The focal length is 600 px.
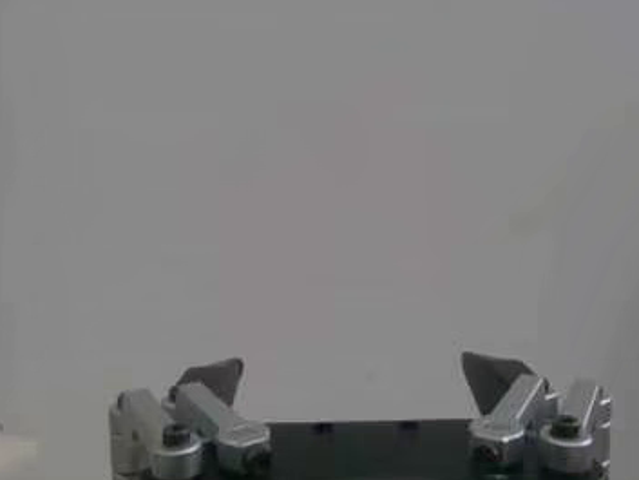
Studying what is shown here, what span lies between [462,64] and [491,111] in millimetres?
56

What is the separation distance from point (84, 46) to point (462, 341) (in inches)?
18.24

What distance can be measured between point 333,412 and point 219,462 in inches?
16.79

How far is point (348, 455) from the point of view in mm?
148

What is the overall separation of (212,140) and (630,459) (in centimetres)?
50.8

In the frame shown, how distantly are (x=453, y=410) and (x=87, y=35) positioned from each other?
19.84 inches

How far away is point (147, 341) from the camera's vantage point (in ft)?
1.84

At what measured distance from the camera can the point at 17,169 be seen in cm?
57.2

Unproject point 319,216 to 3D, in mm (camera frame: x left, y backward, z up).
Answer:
(0, -576, 23)

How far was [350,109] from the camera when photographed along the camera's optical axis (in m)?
0.59

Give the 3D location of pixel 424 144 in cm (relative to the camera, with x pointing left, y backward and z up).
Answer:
(-10.4, -58.6, 9.4)

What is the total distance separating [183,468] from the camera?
0.14 metres

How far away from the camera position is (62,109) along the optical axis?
578 mm

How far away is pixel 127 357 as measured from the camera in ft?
1.83

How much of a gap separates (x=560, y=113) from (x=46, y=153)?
0.51 meters

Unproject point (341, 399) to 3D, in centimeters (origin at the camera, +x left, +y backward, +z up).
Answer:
(-2.1, -56.0, -15.0)

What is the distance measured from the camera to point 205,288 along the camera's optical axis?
0.57 meters

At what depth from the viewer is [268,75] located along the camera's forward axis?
0.59 meters
